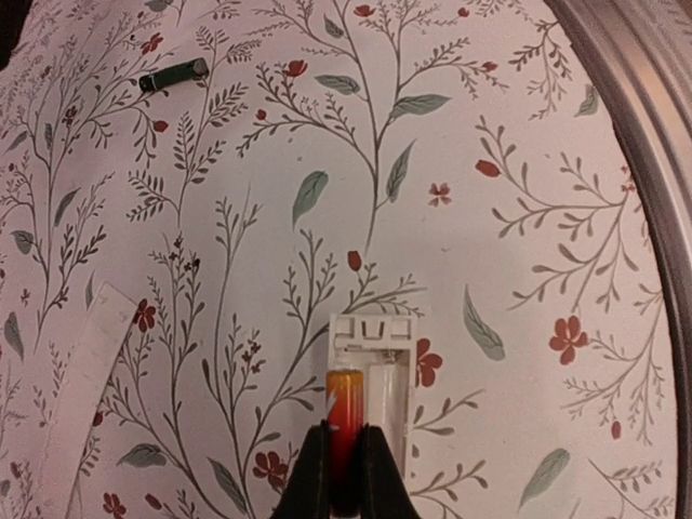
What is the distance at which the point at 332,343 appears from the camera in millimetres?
119

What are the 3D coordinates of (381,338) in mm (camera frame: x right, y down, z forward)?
(12, 27, 116)

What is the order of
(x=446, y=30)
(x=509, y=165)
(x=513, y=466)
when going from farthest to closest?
(x=446, y=30) → (x=509, y=165) → (x=513, y=466)

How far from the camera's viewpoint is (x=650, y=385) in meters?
0.117

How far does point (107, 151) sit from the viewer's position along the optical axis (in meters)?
0.179

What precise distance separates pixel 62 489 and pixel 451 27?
13.27 inches

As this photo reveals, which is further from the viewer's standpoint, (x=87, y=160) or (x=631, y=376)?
(x=87, y=160)

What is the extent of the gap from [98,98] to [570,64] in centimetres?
28.8

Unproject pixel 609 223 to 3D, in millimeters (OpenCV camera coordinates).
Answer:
(119, -14, 136)

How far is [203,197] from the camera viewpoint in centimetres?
16.2

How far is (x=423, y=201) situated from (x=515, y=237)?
0.041 metres

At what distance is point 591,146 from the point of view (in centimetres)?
14.5

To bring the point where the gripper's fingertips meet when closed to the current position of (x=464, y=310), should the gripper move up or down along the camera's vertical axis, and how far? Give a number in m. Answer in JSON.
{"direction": "up", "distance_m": 0.030}

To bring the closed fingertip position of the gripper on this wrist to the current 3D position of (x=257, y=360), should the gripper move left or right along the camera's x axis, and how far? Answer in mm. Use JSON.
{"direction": "left", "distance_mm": 35}

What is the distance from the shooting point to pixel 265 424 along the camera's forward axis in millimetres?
135

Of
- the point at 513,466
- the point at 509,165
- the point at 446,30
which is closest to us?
the point at 513,466

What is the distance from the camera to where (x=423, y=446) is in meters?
0.126

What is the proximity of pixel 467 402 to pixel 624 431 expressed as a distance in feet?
0.253

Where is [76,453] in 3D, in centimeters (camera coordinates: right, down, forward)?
(-14.1, 10.5, 14.0)

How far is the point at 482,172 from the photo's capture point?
0.149 m

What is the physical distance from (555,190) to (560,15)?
12.7 cm

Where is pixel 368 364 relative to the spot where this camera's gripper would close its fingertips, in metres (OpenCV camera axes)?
(0.008, -0.015, 0.025)

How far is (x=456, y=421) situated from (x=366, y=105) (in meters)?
0.142

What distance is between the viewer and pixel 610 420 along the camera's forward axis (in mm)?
117

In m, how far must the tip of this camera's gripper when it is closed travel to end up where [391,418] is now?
0.027

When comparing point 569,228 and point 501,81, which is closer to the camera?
point 569,228
